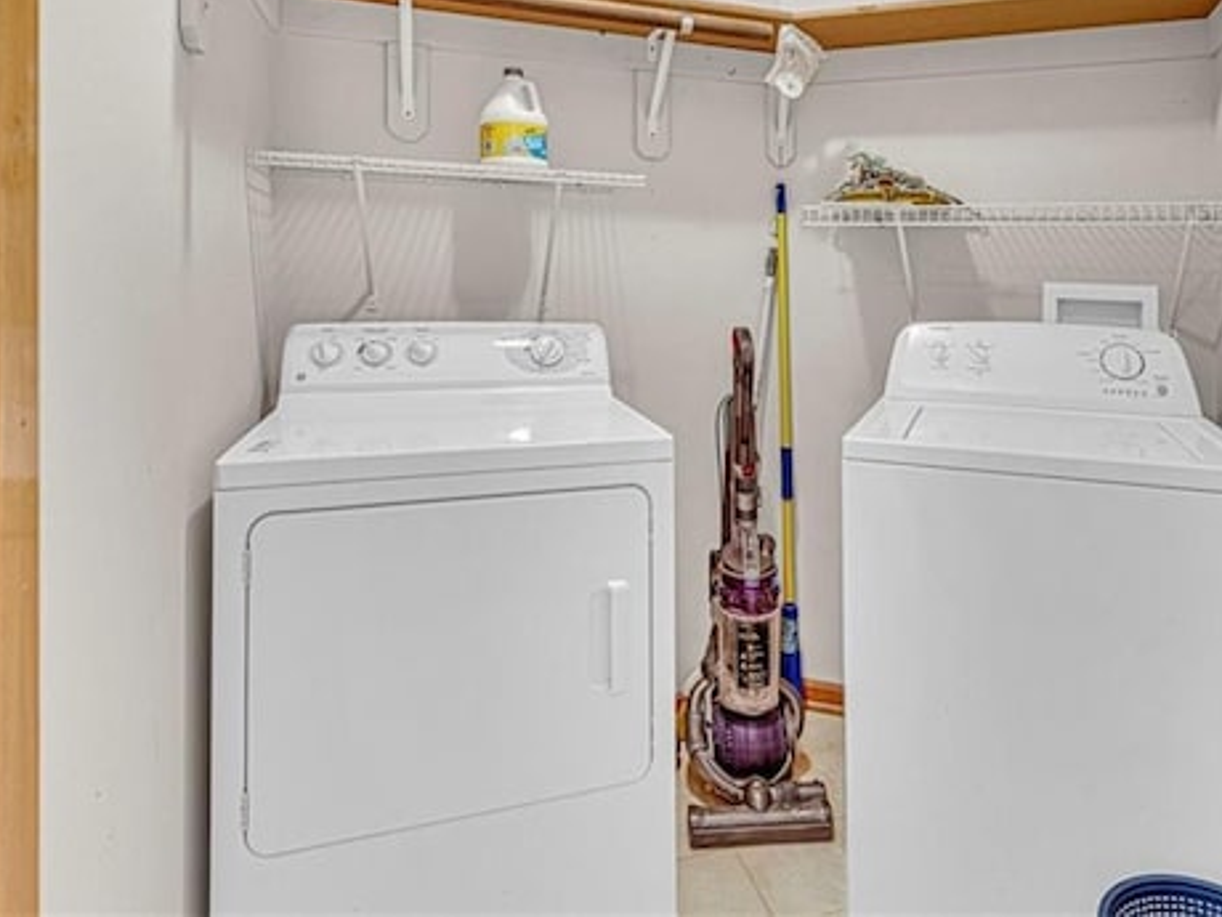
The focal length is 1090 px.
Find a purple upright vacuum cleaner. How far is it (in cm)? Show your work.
Location: (745, 663)
Edges: (734, 328), (750, 843)
Apparent span = √((750 − 734)² + (843 − 328)²) = 515 px
True span ≈ 99.6 cm
Depth = focal length × true span / apparent span = 1090 × 99.6 / 515 = 210.8 cm
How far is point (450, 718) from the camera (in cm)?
150.0
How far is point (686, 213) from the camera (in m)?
2.419
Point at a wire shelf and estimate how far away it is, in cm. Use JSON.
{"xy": [1029, 213], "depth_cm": 219.8}
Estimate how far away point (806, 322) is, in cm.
248.3
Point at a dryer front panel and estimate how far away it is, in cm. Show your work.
Location: (442, 663)
Edges: (245, 732), (649, 588)
Apparent span = √((649 − 245)² + (732 − 588)²) = 429 px
True span ≈ 58.9 cm
Depth = focal length × true span / apparent span = 1090 × 58.9 / 429 = 149.7 cm
